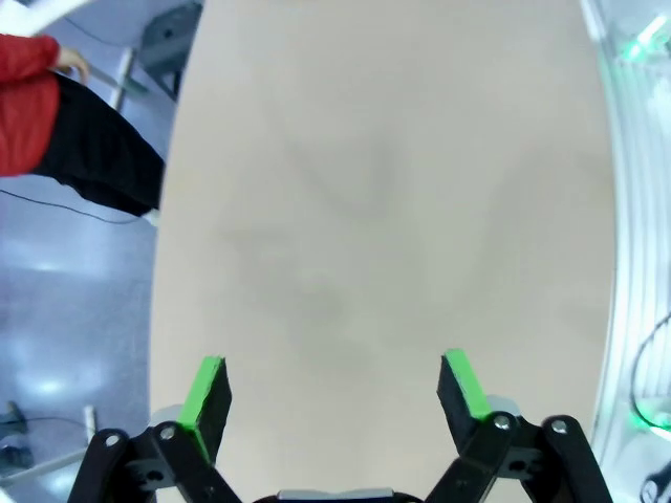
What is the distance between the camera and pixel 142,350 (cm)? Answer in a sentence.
Seen from the camera, pixel 142,350 lies at a depth of 155.7cm.
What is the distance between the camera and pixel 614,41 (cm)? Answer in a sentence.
Seen from the camera, pixel 614,41 lies at a depth of 47.4cm.
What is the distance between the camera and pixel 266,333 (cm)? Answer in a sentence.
Seen from the camera, pixel 266,333 lies at a depth of 45.7cm.
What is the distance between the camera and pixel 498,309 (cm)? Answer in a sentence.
Seen from the camera, pixel 498,309 lies at a depth of 39.5cm.
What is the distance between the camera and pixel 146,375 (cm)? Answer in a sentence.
Seen from the camera, pixel 146,375 lies at a depth of 154.5cm.
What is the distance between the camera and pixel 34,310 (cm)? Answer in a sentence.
Seen from the camera, pixel 34,310 lies at a depth of 178.0cm.
